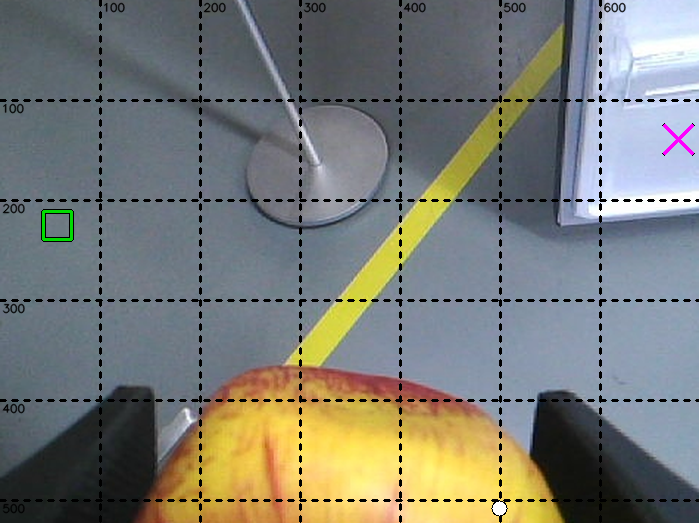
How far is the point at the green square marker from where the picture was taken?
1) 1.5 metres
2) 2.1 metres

1) 1.5 metres

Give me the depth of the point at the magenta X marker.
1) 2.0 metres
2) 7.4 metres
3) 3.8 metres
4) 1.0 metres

4) 1.0 metres

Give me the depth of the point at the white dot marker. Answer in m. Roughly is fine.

0.1 metres

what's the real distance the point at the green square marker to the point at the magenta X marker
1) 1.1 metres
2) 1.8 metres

1) 1.1 metres

